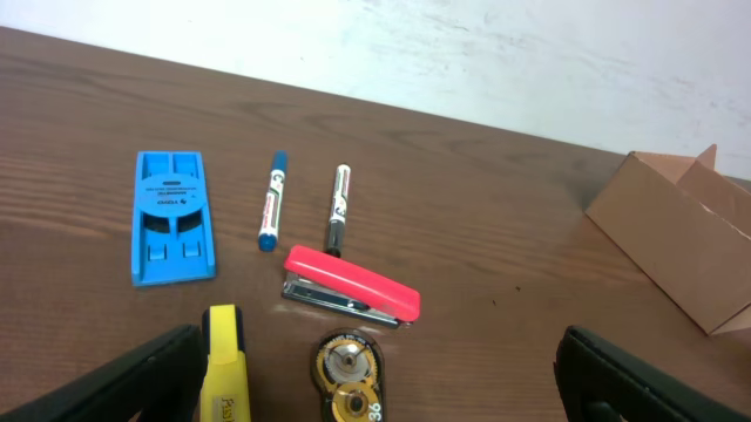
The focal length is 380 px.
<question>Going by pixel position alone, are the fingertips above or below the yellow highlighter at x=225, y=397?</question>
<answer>Above</answer>
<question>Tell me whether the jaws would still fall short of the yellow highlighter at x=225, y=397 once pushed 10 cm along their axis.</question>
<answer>No</answer>
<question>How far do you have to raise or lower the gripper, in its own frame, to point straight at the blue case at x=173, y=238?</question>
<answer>Down 0.070 m</answer>
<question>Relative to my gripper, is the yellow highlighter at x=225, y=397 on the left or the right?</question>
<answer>Left</answer>
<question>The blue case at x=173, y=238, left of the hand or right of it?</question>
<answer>Left</answer>
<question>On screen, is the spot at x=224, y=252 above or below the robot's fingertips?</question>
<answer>Above</answer>
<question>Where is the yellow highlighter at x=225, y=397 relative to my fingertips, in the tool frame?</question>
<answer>Left 0.083 m, down 0.110 m and forward 0.070 m</answer>
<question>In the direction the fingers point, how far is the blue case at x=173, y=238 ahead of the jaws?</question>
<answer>0.173 m</answer>
